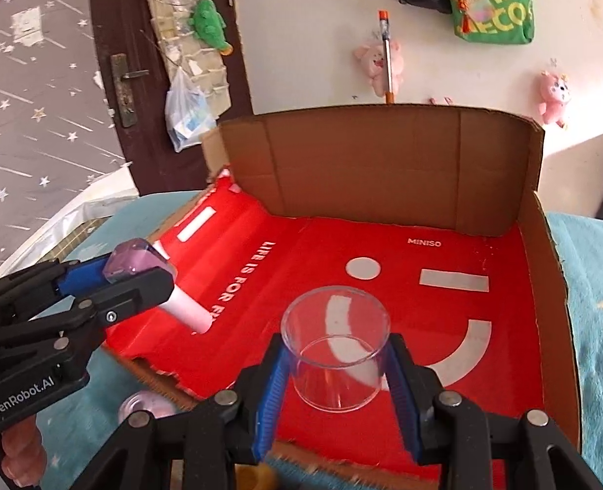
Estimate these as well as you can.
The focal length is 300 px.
(1) What's the depth of point <492, 165> in this frame?
Solution: 23.8 centimeters
(2) closer one? point <341, 186> / point <82, 256>
Solution: point <341, 186>
(3) Let me check the distance from point <413, 329> to point <341, 186>.
Solution: 18.1 centimeters
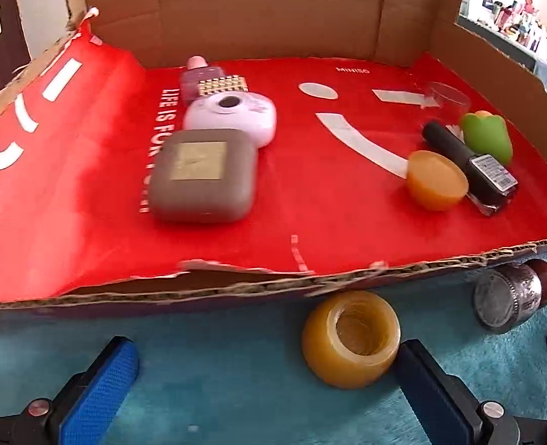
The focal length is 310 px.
(4) What's the depth of point <143, 362> in this frame?
Solution: 10.0 centimeters
(5) closer one? point <64, 172> / point <334, 328>
Solution: point <334, 328>
(6) Let me check the distance from point <334, 328> to point <64, 172>.
Solution: 15.2 centimeters
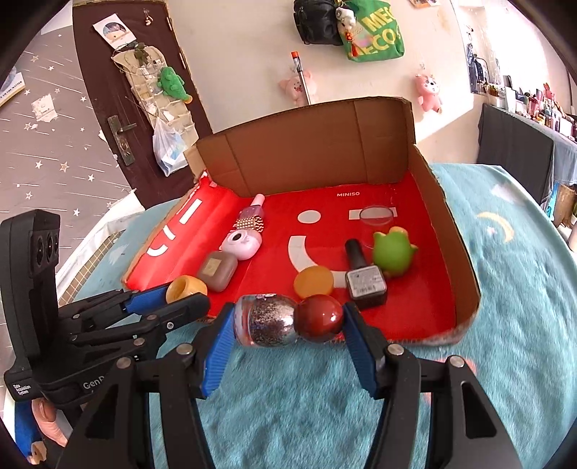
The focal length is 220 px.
(7) What's the depth of point <122, 298> in this frame?
Solution: 14.7 centimeters
(8) closer one? point <127, 316> / point <234, 144>
Solution: point <127, 316>
(9) Let me check the distance from point <253, 298> to point <198, 93>.
Solution: 161.2 centimeters
